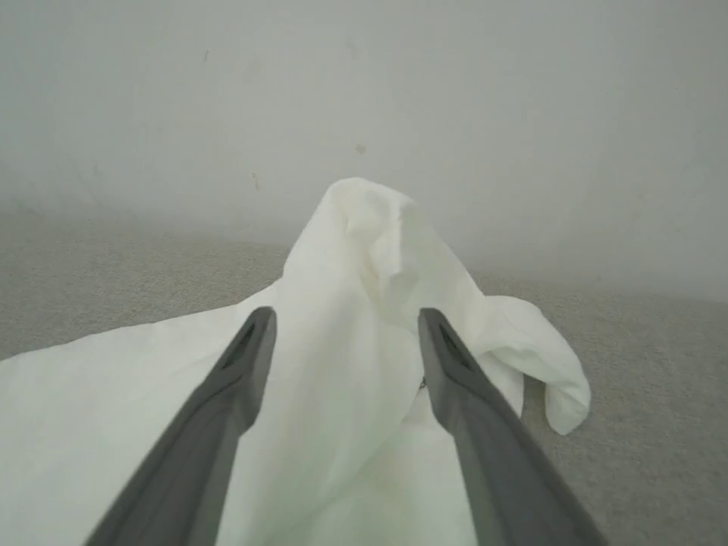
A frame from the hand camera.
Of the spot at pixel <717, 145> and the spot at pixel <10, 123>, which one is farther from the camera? The spot at pixel <10, 123>.
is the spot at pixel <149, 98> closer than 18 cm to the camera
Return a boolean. False
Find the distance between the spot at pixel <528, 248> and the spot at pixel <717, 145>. 17.5 cm.
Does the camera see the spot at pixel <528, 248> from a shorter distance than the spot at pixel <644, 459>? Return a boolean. False
